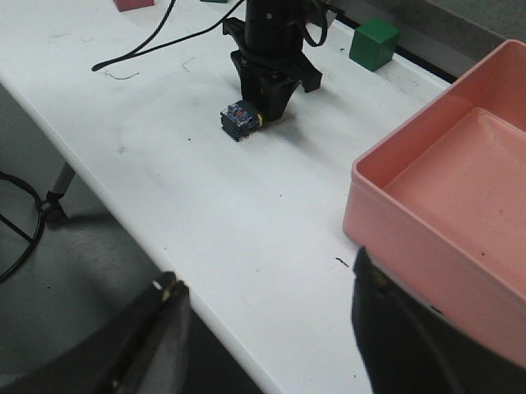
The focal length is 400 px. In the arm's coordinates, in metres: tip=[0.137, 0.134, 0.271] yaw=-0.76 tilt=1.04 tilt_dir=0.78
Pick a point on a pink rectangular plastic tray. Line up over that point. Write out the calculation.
Pink rectangular plastic tray: at (436, 211)
Where the gripper would land: below the picture
Error right in the picture ≈ 0.201 m
Error up in the picture ≈ 0.214 m
Picture right, in the arm's axes = (cos(yaw), sin(yaw)) = (cos(-0.76), sin(-0.76)) = (0.725, -0.689)
Picture up, in the arm's axes = (-sin(yaw), cos(yaw)) = (0.689, 0.725)
Move = error right · picture right + error up · picture up = 0.201 · (0.725, -0.689) + 0.214 · (0.689, 0.725) = (0.293, 0.017) m
New position = tip + move = (0.137, 0.134) + (0.293, 0.017) = (0.430, 0.151) m
Distance to move = √(0.293² + 0.017²) = 0.293 m
Lined up to begin with (within 0.02 m)? 0.293 ≥ 0.02, so no
